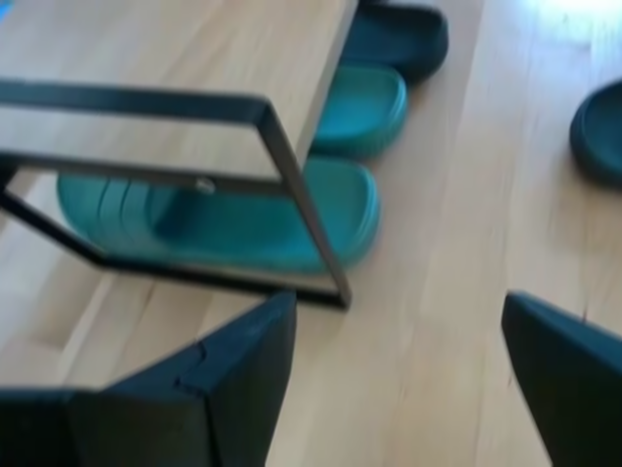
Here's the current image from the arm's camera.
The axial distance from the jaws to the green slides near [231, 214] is 193 mm.
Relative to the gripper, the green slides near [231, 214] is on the left.
